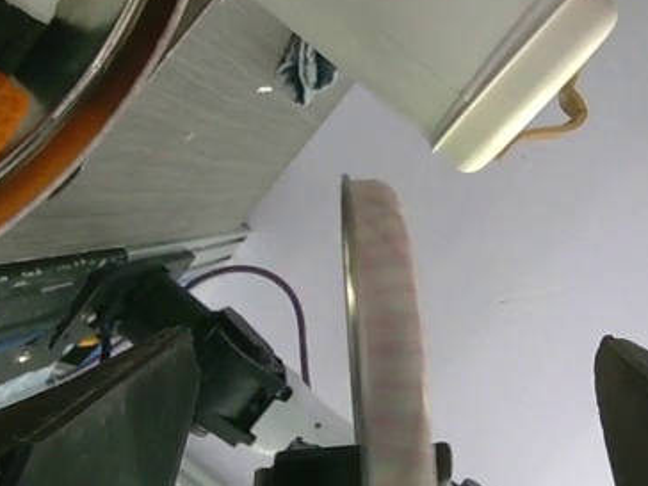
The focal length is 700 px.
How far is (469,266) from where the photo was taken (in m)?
0.857

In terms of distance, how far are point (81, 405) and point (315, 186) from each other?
2.560 ft

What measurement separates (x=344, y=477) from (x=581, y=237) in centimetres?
65.6

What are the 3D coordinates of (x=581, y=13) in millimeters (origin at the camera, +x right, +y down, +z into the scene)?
(109, -98, 288)

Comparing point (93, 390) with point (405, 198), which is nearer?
point (93, 390)

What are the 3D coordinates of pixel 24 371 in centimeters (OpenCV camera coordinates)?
(-20.7, 9.0, 51.0)

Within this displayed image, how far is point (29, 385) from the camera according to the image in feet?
1.795

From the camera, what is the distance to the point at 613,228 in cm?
82.6

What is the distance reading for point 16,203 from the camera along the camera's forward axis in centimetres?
20.1

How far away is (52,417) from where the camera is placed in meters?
0.097

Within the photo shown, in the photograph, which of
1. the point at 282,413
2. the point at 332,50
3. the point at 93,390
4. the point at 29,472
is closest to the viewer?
the point at 29,472

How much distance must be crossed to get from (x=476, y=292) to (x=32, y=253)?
0.578m

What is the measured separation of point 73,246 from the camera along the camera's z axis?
443 millimetres

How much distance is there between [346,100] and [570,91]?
0.548 m

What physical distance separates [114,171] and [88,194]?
2.0cm

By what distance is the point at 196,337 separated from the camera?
570 mm

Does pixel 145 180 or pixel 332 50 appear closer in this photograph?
pixel 332 50

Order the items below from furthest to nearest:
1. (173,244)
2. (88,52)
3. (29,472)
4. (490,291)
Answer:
1. (490,291)
2. (173,244)
3. (88,52)
4. (29,472)

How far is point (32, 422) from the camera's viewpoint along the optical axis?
0.315 ft

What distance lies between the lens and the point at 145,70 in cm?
20.0

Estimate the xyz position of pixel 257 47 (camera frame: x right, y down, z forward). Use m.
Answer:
(-0.042, -0.128, 0.467)

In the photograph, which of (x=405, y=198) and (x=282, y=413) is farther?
(x=405, y=198)
